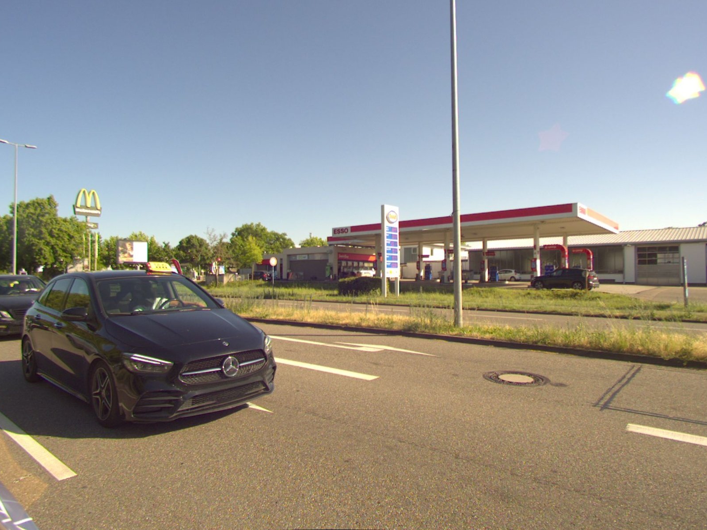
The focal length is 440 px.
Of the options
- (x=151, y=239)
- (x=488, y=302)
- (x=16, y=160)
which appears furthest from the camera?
(x=151, y=239)

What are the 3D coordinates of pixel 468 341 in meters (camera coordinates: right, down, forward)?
(2.31, 1.49, 8.98)

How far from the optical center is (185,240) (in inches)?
2841

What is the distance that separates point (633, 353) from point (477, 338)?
2632mm

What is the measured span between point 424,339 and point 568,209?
26.6 metres

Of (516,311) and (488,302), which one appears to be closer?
(516,311)

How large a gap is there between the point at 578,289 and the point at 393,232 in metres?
13.2

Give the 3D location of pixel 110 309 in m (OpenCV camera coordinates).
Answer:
(-3.17, 0.56, 5.64)

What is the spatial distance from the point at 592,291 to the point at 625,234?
3304 cm

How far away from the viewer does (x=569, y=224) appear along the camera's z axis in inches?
1444

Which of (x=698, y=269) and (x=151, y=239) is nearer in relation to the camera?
(x=698, y=269)

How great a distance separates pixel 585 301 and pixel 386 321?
17.4 m

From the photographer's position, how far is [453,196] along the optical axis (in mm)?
9893

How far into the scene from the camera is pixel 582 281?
3073 centimetres

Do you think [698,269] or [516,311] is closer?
[516,311]

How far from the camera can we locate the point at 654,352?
726cm

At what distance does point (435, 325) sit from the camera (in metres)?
10.2

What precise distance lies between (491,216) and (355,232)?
1383 cm

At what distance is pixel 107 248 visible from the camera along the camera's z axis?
246 feet

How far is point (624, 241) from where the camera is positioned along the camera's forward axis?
50.4 meters

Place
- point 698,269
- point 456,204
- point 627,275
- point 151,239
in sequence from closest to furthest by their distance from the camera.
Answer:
point 456,204 < point 698,269 < point 627,275 < point 151,239

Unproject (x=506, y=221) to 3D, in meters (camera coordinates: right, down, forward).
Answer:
(11.76, -3.24, 34.46)

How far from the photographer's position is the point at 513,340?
8.64 m
